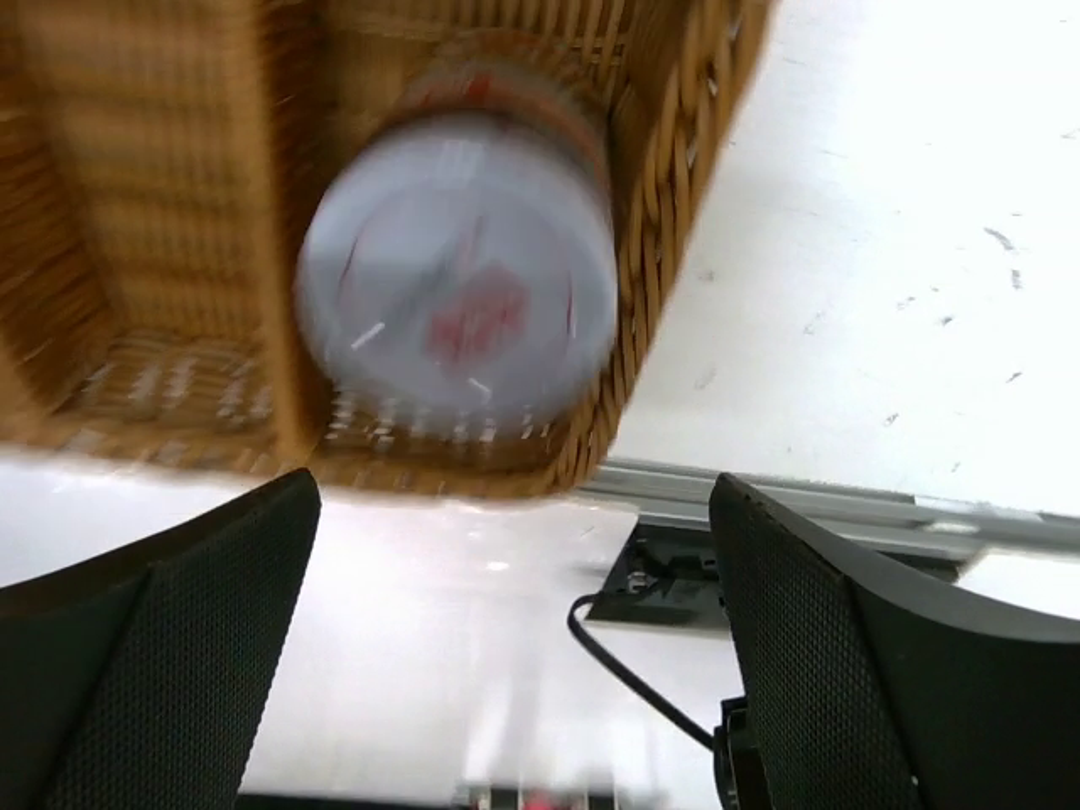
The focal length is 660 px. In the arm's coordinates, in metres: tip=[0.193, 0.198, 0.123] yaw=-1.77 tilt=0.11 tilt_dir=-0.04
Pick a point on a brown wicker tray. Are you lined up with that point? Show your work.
Brown wicker tray: at (178, 134)
Spot straight below the gripper: (530, 234)
Error right in the picture ~ -0.107 m
Error up in the picture ~ 0.038 m
Picture right, in the arm's axes = (cos(yaw), sin(yaw)) = (cos(-1.77), sin(-1.77)) = (-0.198, -0.980)
Picture up, in the arm's axes = (-sin(yaw), cos(yaw)) = (0.980, -0.198)
Move = error right * picture right + error up * picture up = -0.107 * (-0.198, -0.980) + 0.038 * (0.980, -0.198) = (0.058, 0.097) m
New position = tip + move = (0.193, 0.198) + (0.058, 0.097) = (0.251, 0.295) m
Length of the move = sqrt(0.058**2 + 0.097**2) = 0.113 m
Lined up (within 0.02 m)? 0.113 >= 0.02, so no
